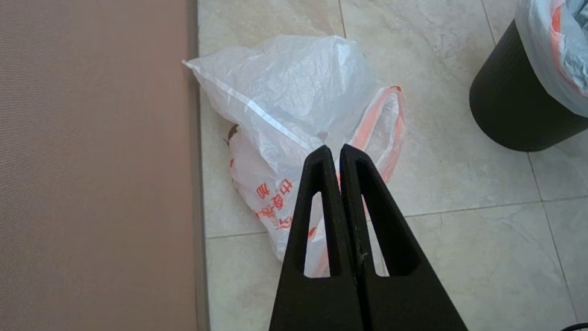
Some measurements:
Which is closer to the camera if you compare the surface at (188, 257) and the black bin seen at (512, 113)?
surface at (188, 257)
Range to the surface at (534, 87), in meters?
0.577
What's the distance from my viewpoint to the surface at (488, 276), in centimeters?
65.4
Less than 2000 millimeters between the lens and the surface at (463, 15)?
Yep
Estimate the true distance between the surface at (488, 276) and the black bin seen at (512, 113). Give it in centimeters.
27.9
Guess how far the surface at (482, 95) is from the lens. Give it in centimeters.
71.4
